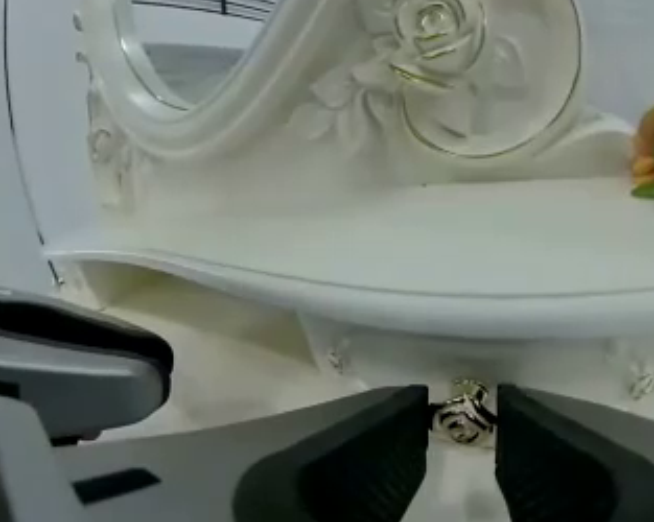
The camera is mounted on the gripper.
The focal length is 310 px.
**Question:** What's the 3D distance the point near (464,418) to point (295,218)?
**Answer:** 137 millimeters

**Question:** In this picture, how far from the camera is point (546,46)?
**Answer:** 117 millimeters

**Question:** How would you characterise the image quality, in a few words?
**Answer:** Slightly soft, with low fine detail.

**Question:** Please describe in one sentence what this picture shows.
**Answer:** A gripper with dark fingertips is positioned around an ornate metallic knob on a piece of white furniture that has a curved shelf, carved roses and a framed mirror.

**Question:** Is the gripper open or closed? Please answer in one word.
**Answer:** Open

